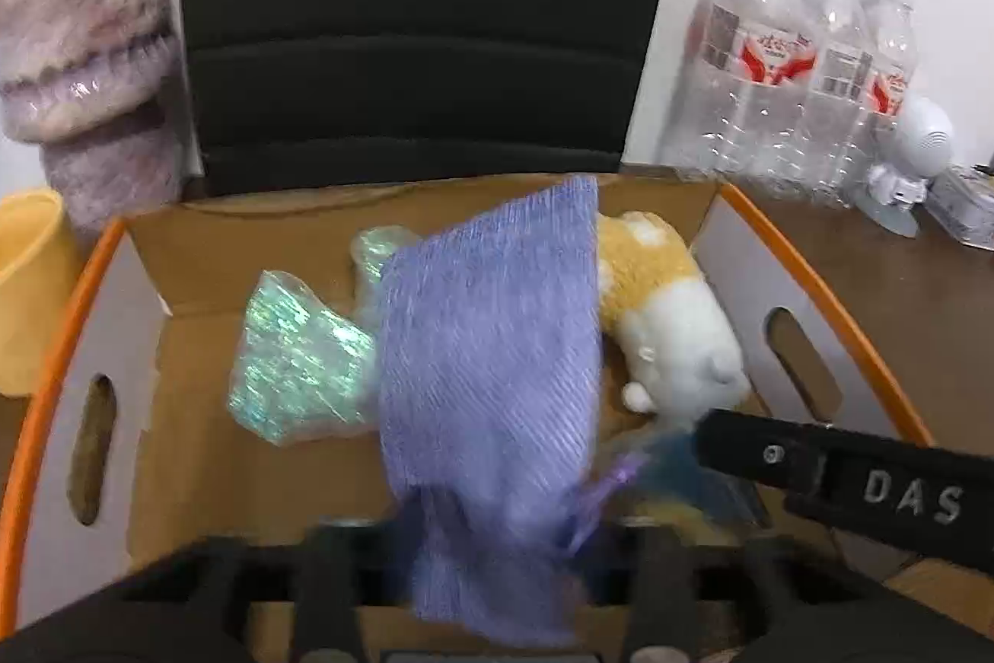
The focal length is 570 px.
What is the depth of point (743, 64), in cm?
34.0
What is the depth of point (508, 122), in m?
0.302
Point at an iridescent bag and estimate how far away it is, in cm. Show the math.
Pixel: (297, 363)
Edge pixels: (293, 442), (323, 303)
Size in pixels = √((323 − 293)² + (442 − 303)²) = 142 px
True size ≈ 6.2 cm
Depth = focal length × true size / size in pixels = 570 × 6.2 / 142 = 24.9 cm
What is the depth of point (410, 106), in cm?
28.9
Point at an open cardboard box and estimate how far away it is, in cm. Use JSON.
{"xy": [46, 397], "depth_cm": 15.3}
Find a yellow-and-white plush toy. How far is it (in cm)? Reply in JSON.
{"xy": [670, 317], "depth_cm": 24.8}
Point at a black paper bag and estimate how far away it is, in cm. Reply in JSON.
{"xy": [418, 13], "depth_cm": 24.9}
